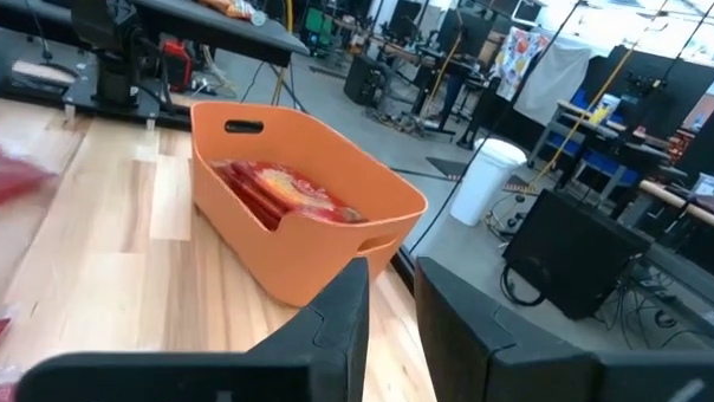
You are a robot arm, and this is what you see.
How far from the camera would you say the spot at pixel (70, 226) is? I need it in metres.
0.379
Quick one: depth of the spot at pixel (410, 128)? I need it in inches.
170.7
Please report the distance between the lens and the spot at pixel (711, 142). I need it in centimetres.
277.3
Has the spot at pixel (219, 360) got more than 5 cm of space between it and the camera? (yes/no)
No
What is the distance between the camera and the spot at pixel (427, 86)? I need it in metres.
4.331
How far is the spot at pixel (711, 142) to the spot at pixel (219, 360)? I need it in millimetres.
3808
